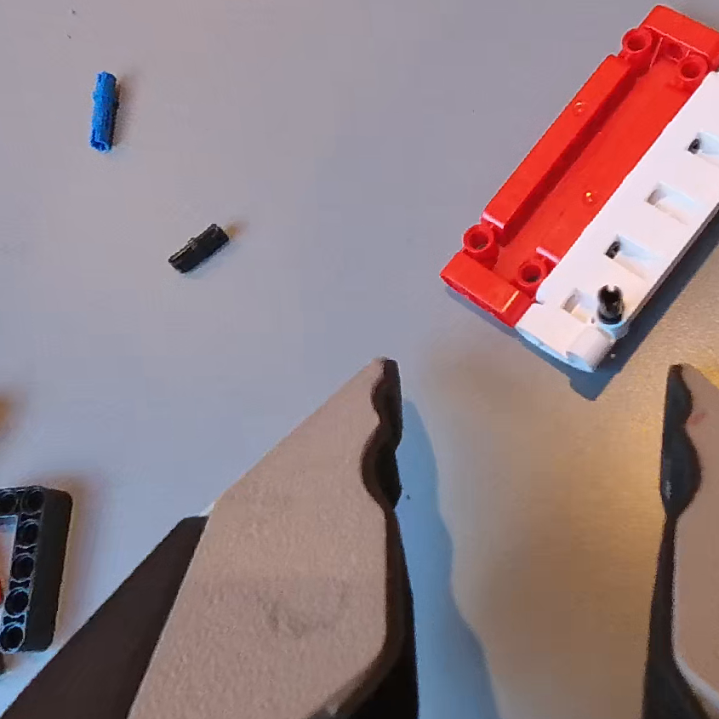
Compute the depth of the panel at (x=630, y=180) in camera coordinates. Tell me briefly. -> Maybe 6.2 inches.
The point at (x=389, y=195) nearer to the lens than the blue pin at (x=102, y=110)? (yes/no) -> Yes.
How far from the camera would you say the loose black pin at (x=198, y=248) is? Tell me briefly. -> 8.1 inches or so.
